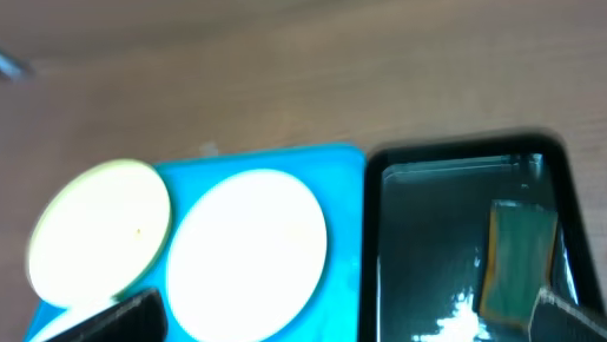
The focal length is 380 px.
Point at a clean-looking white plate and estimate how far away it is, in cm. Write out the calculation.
Position in the image: (249, 242)
Edge pixels: (188, 331), (304, 186)
Size in pixels = √((304 - 188)² + (331 - 186)²) = 186 px
Real size ≈ 18.6 cm
Depth = focal length × real size / size in pixels = 380 × 18.6 / 186 = 38.0 cm
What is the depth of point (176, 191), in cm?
48.9
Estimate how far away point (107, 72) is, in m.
0.683
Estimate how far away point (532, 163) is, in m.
0.369
